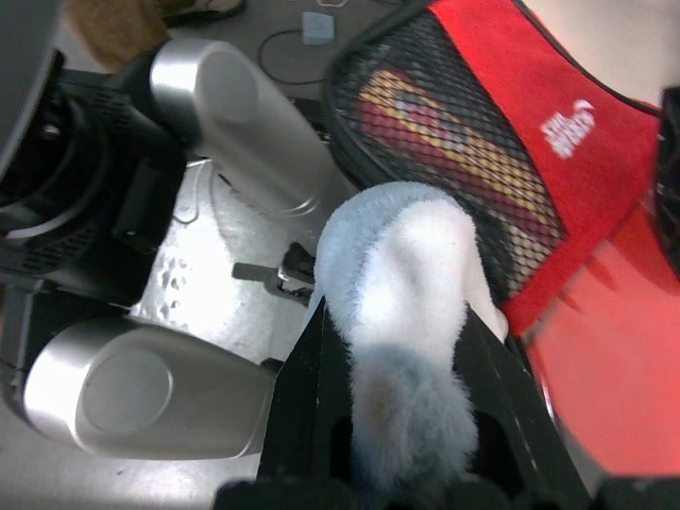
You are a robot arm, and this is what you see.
In the depth comparison of point column 247, row 186 and the fluffy grey-white ball at pixel column 404, row 276, the closer one is the fluffy grey-white ball at pixel column 404, row 276.
In the depth comparison of point column 318, row 146 and point column 70, row 165, the closer one is point column 70, row 165.
In the depth comparison of point column 218, row 353 and point column 159, row 437, the closer one is point column 159, row 437.
In the depth comparison of point column 439, row 89 and point column 171, row 185, the closer one is point column 439, row 89.
The distance of point column 159, row 437 from the fluffy grey-white ball at pixel column 404, row 276 is about 28.5 centimeters.
The real-world distance between point column 247, row 186 and point column 439, row 89 is approximately 24.0 centimeters.
